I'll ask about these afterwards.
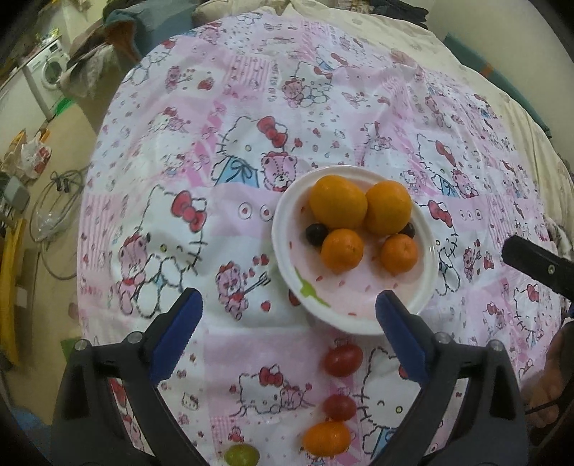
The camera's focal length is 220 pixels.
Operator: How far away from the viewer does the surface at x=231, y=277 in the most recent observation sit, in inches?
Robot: 7.7
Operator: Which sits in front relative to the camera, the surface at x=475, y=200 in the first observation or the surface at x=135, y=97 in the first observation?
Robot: surface at x=135, y=97 in the first observation
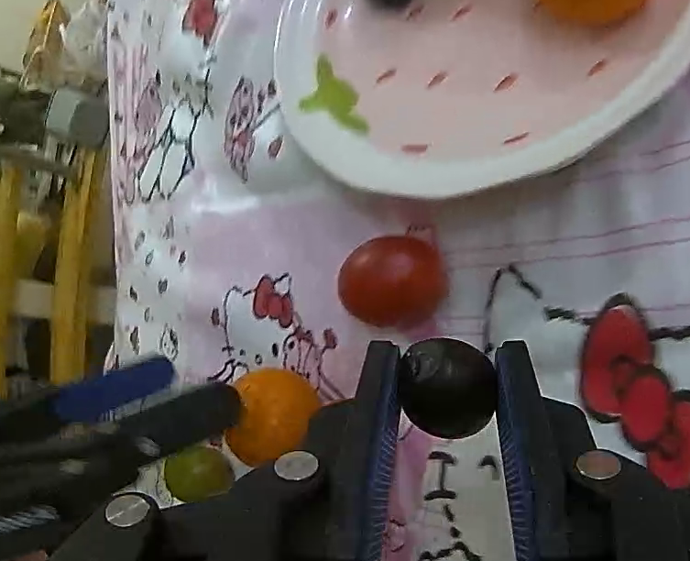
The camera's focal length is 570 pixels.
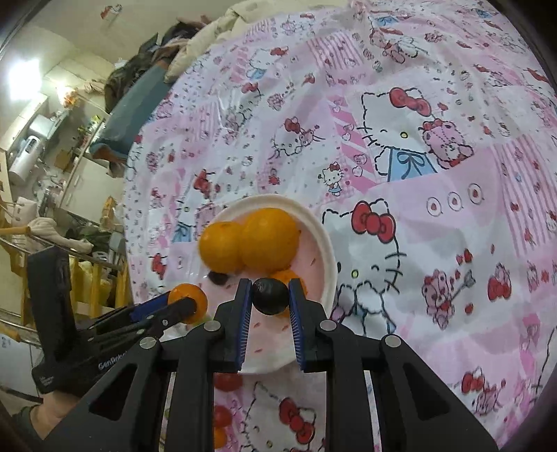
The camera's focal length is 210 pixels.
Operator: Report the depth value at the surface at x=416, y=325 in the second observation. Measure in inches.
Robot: 8.0
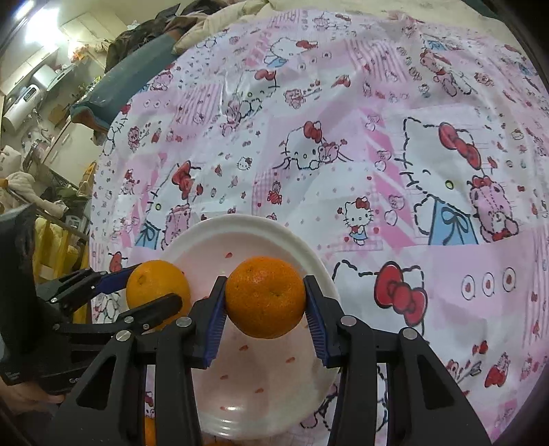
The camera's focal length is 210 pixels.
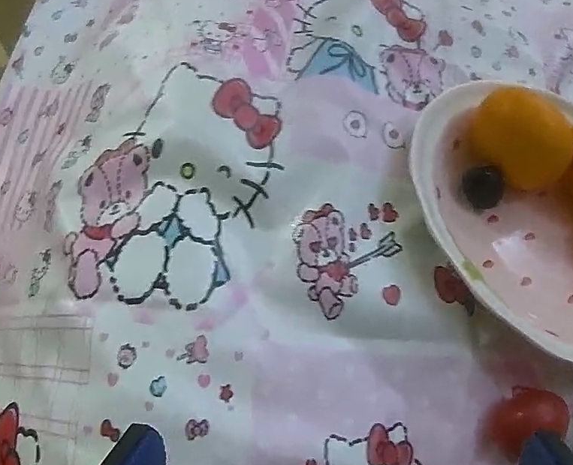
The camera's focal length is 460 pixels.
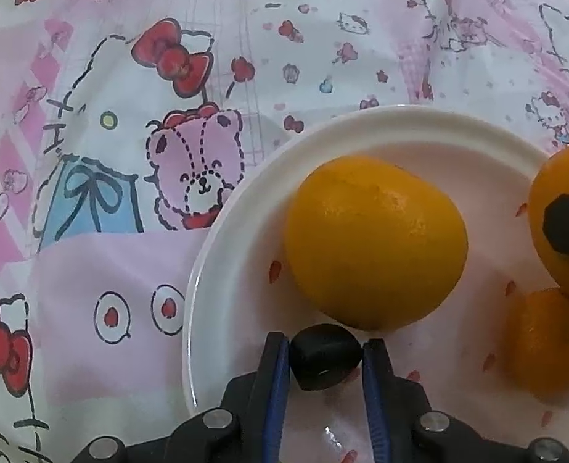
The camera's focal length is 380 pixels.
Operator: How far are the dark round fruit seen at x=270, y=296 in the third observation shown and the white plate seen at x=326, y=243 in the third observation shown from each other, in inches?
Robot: 3.7
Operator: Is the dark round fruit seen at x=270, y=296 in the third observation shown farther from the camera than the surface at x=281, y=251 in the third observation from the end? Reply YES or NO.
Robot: NO
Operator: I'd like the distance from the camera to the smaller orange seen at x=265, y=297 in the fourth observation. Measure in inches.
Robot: 3.6
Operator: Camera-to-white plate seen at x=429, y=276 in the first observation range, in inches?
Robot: 8.4
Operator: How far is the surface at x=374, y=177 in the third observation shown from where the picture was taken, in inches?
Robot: 7.2
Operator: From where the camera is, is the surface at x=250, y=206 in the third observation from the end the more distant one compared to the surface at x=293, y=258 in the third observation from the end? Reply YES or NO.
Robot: YES
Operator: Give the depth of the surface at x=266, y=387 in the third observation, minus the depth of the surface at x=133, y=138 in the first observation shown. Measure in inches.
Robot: -2.4
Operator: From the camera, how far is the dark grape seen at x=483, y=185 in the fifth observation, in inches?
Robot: 9.2
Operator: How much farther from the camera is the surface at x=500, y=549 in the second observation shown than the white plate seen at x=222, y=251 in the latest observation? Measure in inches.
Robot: 1.1
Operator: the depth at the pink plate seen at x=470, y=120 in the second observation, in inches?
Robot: 7.5
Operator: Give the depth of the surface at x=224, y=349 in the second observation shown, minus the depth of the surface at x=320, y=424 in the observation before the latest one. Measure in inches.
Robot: 3.6
